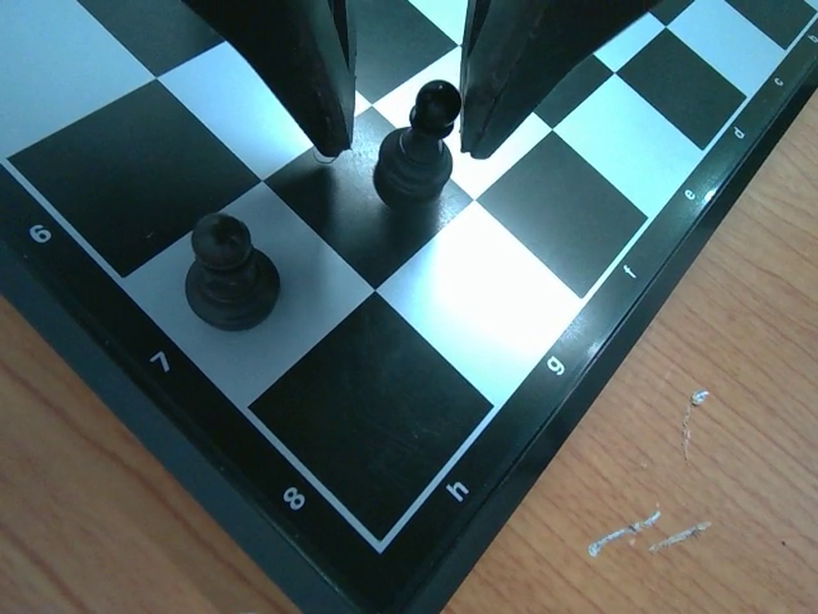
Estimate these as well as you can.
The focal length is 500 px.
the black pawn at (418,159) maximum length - 1 inch
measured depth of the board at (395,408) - 4 inches
